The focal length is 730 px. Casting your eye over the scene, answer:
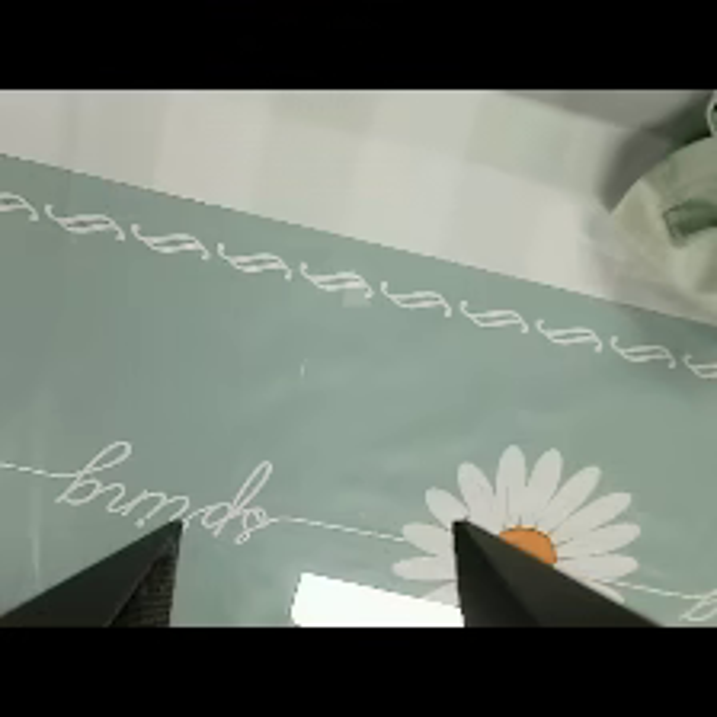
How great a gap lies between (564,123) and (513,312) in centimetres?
7.8

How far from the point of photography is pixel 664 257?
316mm

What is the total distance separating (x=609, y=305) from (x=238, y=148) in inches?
6.81

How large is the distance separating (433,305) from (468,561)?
0.523 ft

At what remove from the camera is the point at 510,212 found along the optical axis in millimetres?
306

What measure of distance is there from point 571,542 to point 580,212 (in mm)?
161

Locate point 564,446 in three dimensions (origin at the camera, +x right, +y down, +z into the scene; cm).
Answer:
(11.9, 2.2, 34.5)

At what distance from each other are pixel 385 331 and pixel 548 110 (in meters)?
0.11

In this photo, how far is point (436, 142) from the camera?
295 mm

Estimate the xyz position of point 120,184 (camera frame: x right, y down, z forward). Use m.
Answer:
(-0.077, -0.087, 0.296)

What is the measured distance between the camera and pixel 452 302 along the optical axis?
31.9 centimetres

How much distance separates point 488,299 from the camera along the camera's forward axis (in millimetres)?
319

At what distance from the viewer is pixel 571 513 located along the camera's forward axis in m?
0.36

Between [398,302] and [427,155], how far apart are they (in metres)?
0.06

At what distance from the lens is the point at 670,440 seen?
13.63 inches

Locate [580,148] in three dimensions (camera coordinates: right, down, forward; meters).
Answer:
(0.109, -0.102, 0.299)

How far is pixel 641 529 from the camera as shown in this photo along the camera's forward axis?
1.190 ft

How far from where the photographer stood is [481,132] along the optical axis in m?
0.29
